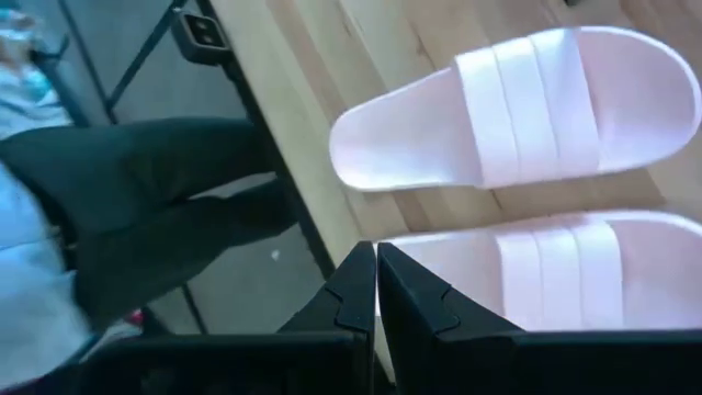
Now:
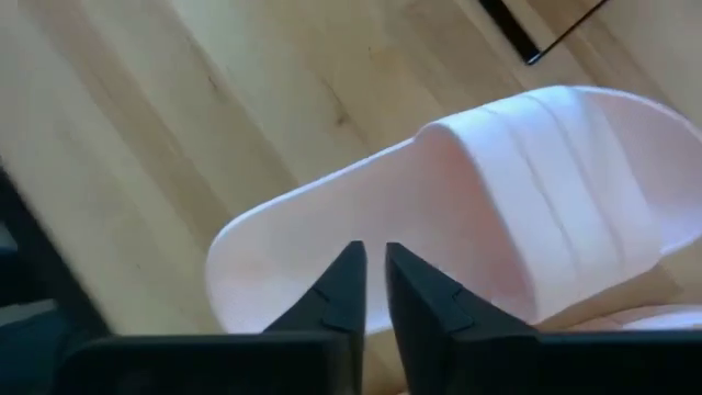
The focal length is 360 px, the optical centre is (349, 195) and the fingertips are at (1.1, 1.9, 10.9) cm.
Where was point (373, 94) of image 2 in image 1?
[442, 32]
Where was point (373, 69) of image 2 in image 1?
[445, 13]
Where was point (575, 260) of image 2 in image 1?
[519, 157]
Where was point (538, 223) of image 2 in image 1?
[498, 129]
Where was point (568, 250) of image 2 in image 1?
[516, 150]
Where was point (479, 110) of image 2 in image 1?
[489, 48]
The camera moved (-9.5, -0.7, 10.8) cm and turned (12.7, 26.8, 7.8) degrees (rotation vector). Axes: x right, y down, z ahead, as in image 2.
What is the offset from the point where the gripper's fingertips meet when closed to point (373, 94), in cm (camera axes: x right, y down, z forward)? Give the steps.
Match in image 1: (442, 32)
Lens distortion: small
With the camera's turn undone = (442, 32) rotated by (-12.7, -26.8, -7.8) degrees = (253, 122)
Disparity in x = 253 - 373 = -120 px
Pixels from centre = 253 - 349 = -96 px
Depth = (focal length * move right - pixels from centre * move ahead) / disparity = (360 * (-9.5) - (-96) * 10.8) / (-120) = (-3420 - (-1036.8)) / (-120) = -2383.2 / (-120) = 19.9 cm
Right of the camera = (x - centre x) * depth / focal length = (373 - 349) * 19.9 / 360 = 1.3 cm
Down from the camera = (y - centre y) * depth / focal length = (94 - 195) * 19.9 / 360 = -5.6 cm
Offset = (right, down, depth) - fingertips = (1.3, -5.6, 19.9) - (1.1, 1.9, 10.9) = (0.2, -7.5, 9.0) cm
Between the fingers? no
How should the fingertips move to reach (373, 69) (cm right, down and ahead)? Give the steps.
Match in image 1: (445, 13)
Lens distortion: small
With the camera's turn undone = (445, 13) rotated by (-12.7, -26.8, -7.8) degrees = (254, 106)
Disparity in x = 254 - 373 = -119 px
Pixels from centre = 254 - 349 = -95 px
Depth = (focal length * move right - pixels from centre * move ahead) / disparity = (360 * (-9.5) - (-95) * 10.8) / (-119) = (-3420 - (-1026)) / (-119) = -2394 / (-119) = 20.1 cm
Right of the camera = (x - centre x) * depth / focal length = (373 - 349) * 20.1 / 360 = 1.3 cm
Down from the camera = (y - centre y) * depth / focal length = (69 - 195) * 20.1 / 360 = -7.0 cm
Offset = (right, down, depth) - fingertips = (1.3, -7.0, 20.1) - (1.1, 1.9, 10.9) = (0.2, -8.9, 9.2) cm
Between the fingers? no
